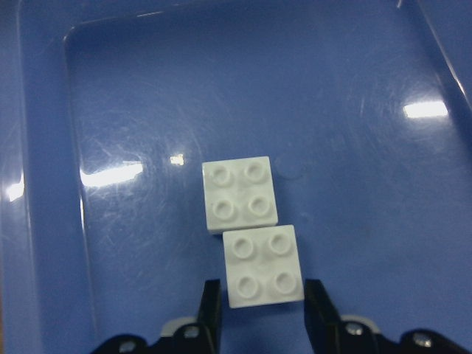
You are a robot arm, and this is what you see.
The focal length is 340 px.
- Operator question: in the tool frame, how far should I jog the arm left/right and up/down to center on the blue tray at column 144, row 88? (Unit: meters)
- Left by 0.064 meters; up by 0.105 meters.
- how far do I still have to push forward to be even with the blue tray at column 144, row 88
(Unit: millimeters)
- 42 millimeters.
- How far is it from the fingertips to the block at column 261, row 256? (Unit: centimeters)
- 2.9 centimeters.
